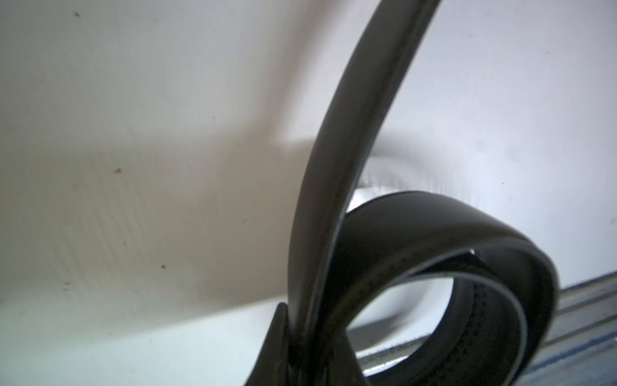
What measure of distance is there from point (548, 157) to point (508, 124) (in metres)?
0.041

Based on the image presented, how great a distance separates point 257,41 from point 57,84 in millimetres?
72

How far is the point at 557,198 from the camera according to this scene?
0.475 ft

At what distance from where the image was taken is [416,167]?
0.114 metres

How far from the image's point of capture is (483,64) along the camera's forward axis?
108 millimetres

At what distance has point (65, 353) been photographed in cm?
10.1

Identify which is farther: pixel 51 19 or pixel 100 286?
pixel 100 286

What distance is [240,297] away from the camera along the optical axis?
0.114 metres

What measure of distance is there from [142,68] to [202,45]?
23 millimetres

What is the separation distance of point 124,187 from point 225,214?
0.040 metres

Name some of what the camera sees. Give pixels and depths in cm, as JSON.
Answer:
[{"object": "coil", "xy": [301, 360], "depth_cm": 6.3}]

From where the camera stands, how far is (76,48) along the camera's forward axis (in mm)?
74

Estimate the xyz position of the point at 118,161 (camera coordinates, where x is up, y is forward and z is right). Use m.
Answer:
(0.011, 0.085, -0.075)

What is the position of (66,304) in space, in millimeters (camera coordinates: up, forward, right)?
(-47, 95, -107)

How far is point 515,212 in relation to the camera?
0.456 ft

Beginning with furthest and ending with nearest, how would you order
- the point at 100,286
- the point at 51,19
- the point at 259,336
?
the point at 259,336 > the point at 100,286 > the point at 51,19

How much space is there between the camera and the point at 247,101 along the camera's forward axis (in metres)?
0.089

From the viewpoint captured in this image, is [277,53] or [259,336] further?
[259,336]
